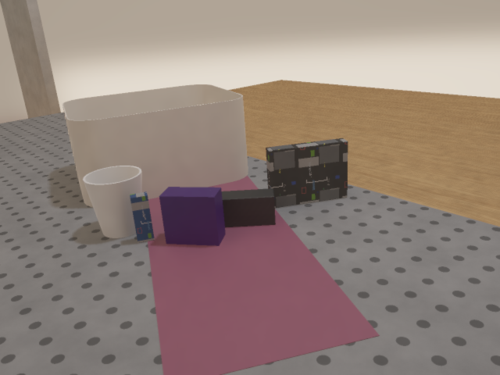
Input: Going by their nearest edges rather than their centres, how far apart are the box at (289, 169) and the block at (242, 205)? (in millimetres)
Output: roughly 29 millimeters
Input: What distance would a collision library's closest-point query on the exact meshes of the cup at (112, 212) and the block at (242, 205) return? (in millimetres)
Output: roughly 110 millimeters
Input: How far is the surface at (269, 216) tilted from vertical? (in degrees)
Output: roughly 0°
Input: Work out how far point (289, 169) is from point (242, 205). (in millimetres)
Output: roughly 108 millimeters
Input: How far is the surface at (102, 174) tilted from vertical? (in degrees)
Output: roughly 9°
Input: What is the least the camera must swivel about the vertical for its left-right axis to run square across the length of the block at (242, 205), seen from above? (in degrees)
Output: roughly 88°
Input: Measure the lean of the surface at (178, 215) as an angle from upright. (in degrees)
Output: roughly 0°
